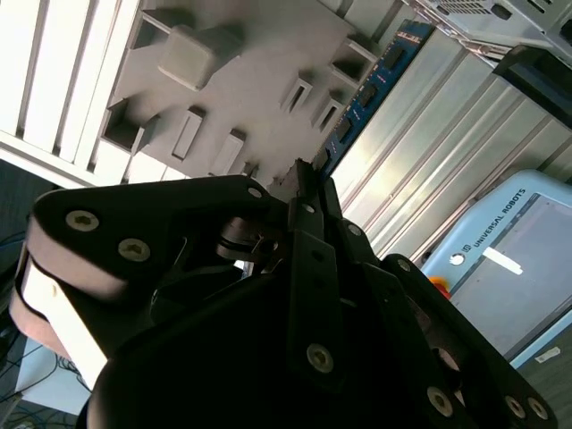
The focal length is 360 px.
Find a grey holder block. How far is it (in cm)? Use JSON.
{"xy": [191, 122], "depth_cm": 35.8}
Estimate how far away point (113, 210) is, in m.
0.08
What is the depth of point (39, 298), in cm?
7.9
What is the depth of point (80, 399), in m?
1.85
